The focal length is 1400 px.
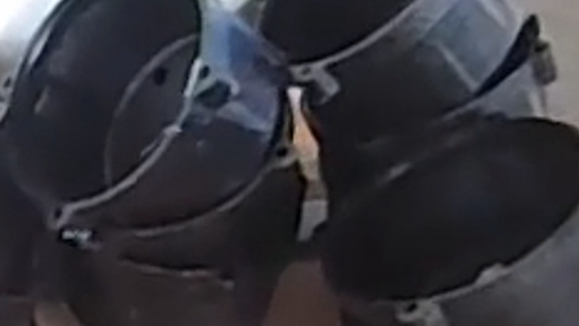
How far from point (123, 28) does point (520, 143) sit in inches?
7.92

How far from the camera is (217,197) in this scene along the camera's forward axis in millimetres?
636

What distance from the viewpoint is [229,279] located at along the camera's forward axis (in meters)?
0.670

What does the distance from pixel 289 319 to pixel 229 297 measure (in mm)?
87

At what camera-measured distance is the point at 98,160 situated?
2.349 ft

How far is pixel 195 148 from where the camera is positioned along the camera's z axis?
61.6cm

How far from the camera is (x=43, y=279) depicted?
70.6 centimetres

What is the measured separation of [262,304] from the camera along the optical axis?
735 mm

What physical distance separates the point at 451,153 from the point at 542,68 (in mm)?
72

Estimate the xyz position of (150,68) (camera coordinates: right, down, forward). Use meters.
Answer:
(-0.072, -0.049, 0.722)

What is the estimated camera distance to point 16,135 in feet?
2.198

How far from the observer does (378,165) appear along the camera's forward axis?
68.9cm

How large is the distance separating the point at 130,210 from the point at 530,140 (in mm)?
190

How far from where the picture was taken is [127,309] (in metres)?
0.679

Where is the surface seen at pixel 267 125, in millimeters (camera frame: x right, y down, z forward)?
(-10, -17, 642)

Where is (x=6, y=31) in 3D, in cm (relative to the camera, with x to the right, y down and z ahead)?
(-14.9, -7.0, 72.8)
